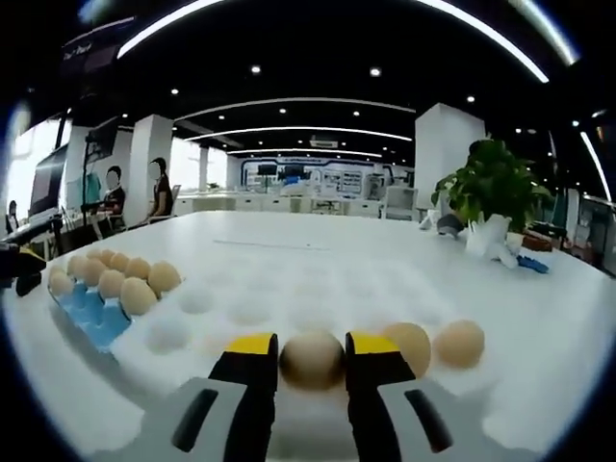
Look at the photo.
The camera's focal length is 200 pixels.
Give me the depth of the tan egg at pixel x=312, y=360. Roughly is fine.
about 0.09 m

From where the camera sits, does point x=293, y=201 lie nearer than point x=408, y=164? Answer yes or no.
yes

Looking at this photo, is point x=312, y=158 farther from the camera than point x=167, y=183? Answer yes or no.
yes

